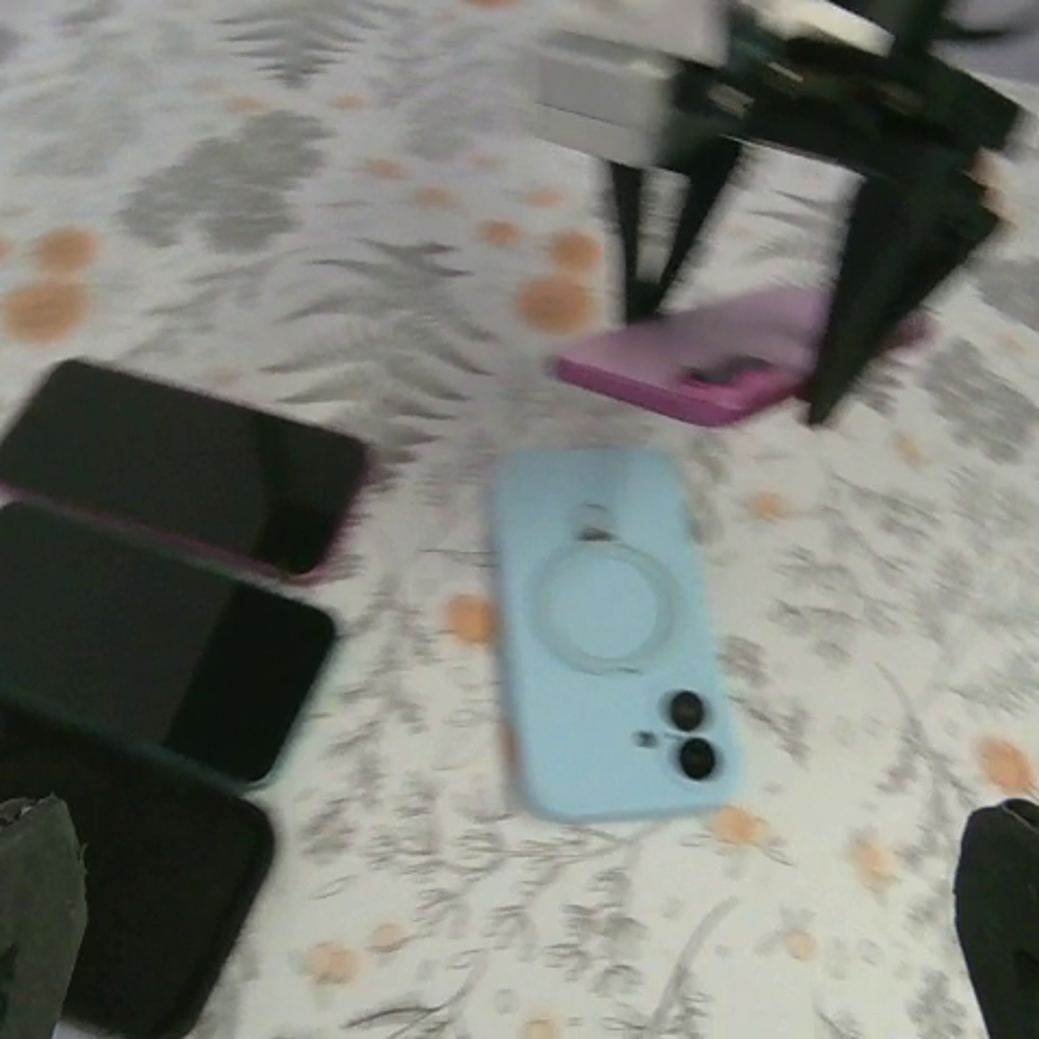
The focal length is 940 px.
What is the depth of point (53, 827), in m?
0.091
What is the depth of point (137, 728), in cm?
32.0
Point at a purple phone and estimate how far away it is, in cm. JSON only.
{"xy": [713, 362], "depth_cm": 28.5}
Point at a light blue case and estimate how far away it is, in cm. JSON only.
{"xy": [605, 605], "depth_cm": 35.3}
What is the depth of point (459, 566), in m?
0.371
